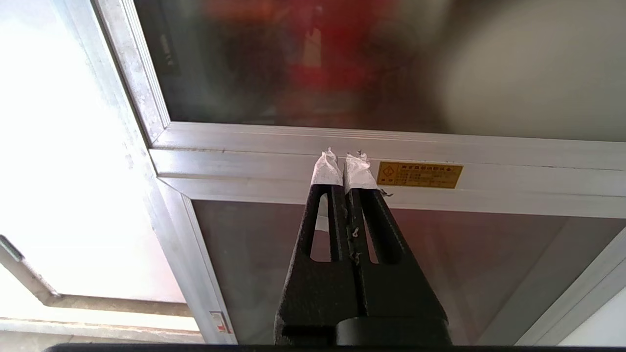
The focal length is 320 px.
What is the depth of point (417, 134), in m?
0.36
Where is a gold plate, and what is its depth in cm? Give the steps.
Location: (419, 175)
Endpoints: (377, 172), (460, 176)
Size in pixels = sqrt((460 - 377)^2 + (176 - 172)^2) = 83 px
Physical size: about 10.2 cm
Distance = focal length * physical size / size in pixels = 320 * 10.2 / 83 = 39.3 cm
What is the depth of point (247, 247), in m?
0.50
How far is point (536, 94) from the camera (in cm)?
31.7
